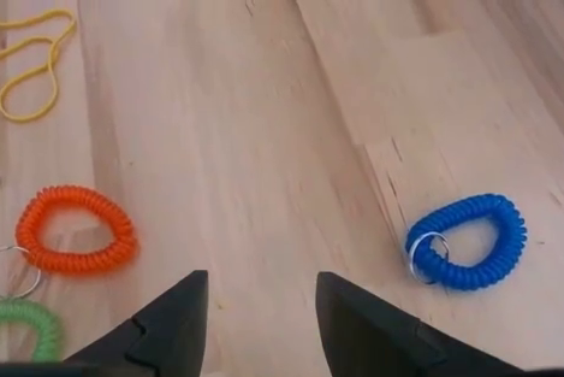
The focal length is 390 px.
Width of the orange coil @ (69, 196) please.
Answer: ~0.056 m.
